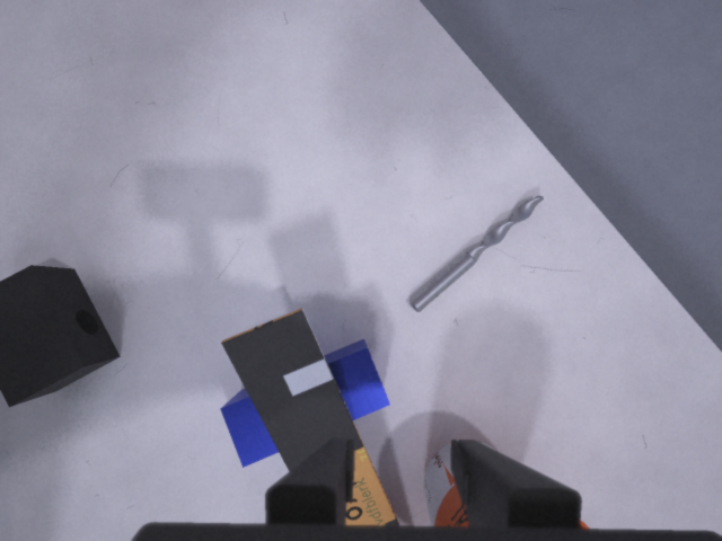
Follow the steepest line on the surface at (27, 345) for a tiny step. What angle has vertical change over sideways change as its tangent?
0 deg

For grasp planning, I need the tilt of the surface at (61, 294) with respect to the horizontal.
90 deg

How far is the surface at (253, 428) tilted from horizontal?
0 deg

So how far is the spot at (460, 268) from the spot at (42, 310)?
25 cm

